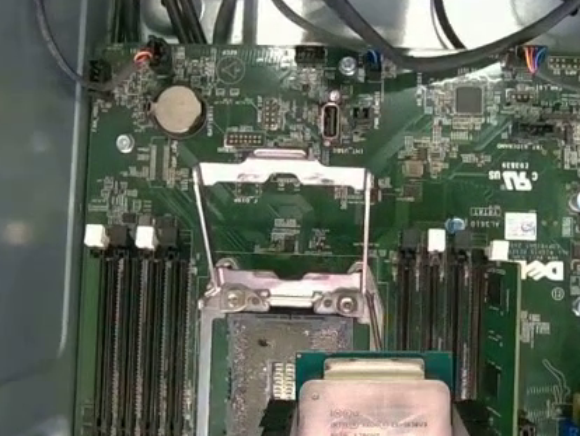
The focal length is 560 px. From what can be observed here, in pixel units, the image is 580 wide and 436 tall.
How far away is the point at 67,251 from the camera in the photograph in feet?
0.780

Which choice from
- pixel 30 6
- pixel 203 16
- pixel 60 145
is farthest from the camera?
pixel 203 16

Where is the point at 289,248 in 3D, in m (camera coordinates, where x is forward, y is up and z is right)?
(0.234, -0.013, 0.000)

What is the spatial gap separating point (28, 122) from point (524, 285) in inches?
7.91

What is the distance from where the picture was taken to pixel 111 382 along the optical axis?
239mm

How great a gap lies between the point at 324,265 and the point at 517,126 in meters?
0.099

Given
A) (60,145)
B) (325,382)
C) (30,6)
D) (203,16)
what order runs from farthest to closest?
(203,16) → (60,145) → (30,6) → (325,382)

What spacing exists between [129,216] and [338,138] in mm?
94

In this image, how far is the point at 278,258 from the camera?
0.235 m

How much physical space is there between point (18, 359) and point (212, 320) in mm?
70

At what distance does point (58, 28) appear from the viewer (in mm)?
225

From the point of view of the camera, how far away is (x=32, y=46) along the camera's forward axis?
20.9 centimetres

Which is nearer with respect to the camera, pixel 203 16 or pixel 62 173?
pixel 62 173

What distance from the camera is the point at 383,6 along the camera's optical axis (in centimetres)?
24.7

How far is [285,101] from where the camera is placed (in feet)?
0.779

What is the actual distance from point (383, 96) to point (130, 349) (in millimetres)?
150

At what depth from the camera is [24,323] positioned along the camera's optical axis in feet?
0.694

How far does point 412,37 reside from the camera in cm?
24.5

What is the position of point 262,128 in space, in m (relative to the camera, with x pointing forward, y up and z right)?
(0.238, 0.038, -0.011)

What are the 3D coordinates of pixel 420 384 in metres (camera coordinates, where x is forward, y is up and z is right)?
(0.156, -0.047, 0.037)

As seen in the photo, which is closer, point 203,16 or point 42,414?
point 42,414

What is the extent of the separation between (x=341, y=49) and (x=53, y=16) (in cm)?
11.4

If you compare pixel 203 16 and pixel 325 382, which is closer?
pixel 325 382
